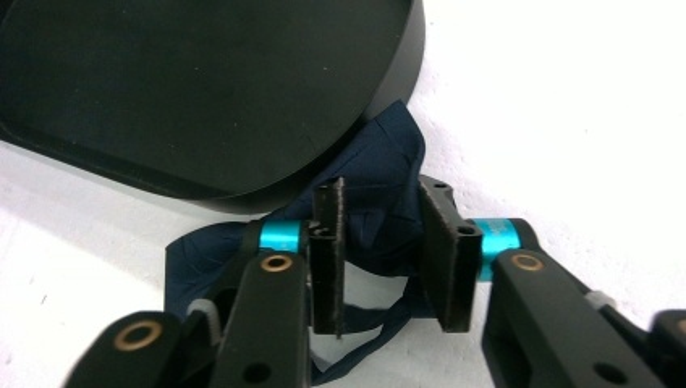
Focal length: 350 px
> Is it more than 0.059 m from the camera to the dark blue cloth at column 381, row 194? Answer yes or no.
yes
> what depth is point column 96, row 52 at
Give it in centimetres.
20.6
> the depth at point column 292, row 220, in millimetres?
91
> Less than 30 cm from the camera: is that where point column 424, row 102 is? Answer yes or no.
yes
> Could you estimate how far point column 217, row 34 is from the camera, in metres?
0.180
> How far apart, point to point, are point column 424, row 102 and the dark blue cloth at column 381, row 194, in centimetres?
6.0
